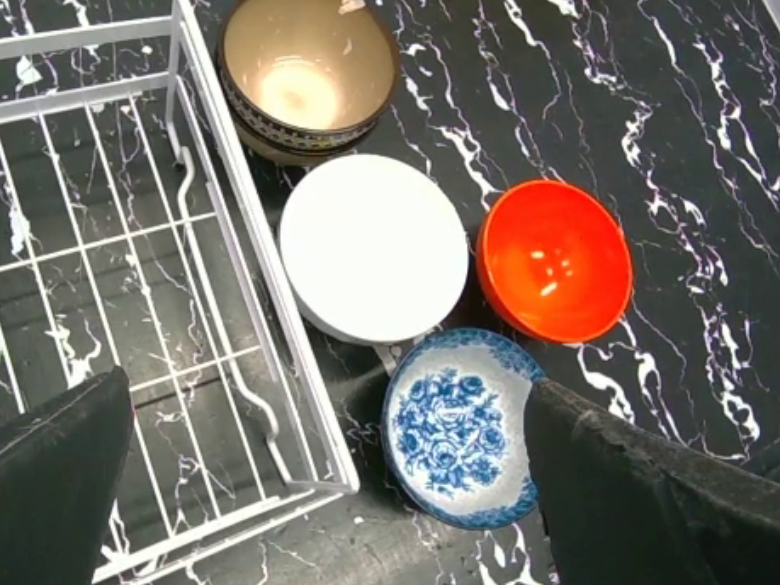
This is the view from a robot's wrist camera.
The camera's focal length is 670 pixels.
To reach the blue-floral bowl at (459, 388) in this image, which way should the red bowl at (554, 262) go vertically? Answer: Down.
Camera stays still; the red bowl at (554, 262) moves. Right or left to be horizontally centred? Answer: Left.
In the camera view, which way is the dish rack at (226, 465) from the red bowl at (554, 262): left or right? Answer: Left.
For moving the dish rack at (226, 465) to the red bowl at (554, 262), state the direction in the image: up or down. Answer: Up.
